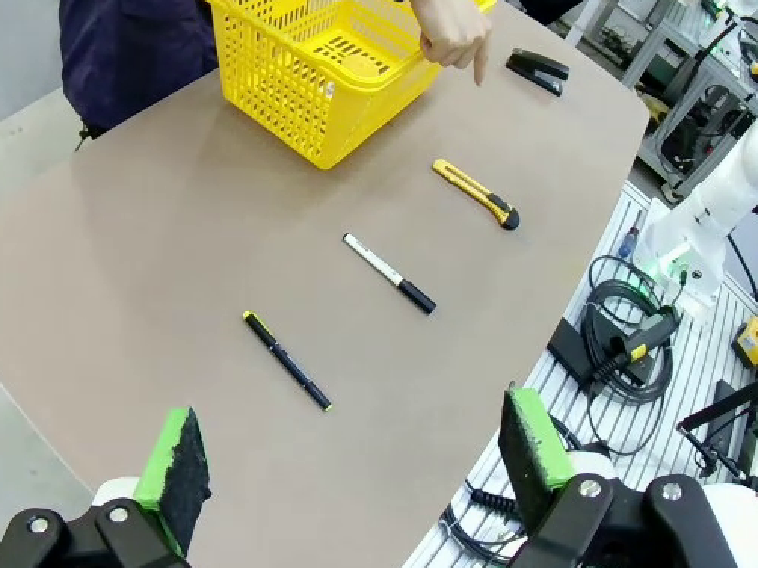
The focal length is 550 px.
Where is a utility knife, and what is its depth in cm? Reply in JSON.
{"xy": [476, 192], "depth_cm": 73.1}
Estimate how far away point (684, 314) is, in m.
0.904
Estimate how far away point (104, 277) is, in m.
0.564
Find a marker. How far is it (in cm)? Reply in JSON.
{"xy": [388, 274], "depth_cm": 63.3}
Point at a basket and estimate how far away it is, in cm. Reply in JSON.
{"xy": [317, 71], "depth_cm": 54.6}
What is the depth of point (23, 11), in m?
2.121
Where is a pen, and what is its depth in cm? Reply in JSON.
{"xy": [286, 360], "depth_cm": 54.9}
